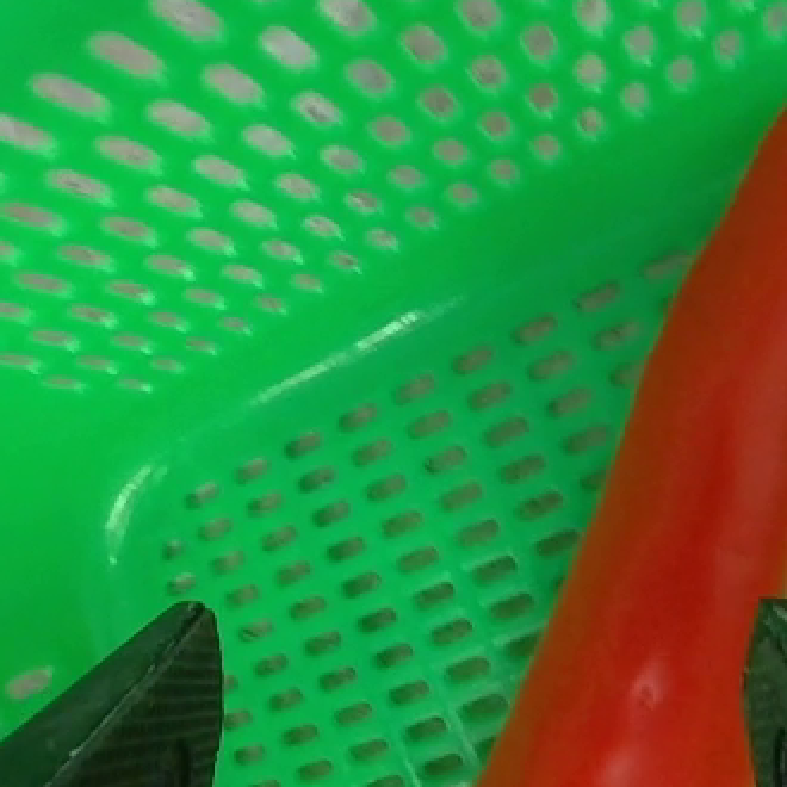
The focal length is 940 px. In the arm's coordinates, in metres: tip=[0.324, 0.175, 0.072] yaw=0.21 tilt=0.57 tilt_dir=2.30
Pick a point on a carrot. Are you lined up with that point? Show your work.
Carrot: pixel (692, 502)
Where the gripper would land: (570, 560)
Error right in the image ≈ 0.018 m
Error up in the image ≈ 0.009 m
Image right, in the arm's axes = (cos(yaw), sin(yaw)) = (cos(0.21), sin(0.21)) = (0.978, 0.208)
Image up, in the arm's axes = (-sin(yaw), cos(yaw)) = (-0.208, 0.978)
Move = error right × image right + error up × image up = 0.018 × (0.978, 0.208) + 0.009 × (-0.208, 0.978) = (0.016, 0.013) m
New position = tip + move = (0.324, 0.175) + (0.016, 0.013) = (0.340, 0.188) m
Distance to move = √(0.016² + 0.013²) = 0.021 m
Lined up (within 0.02 m)? 0.021 ≥ 0.02, so no
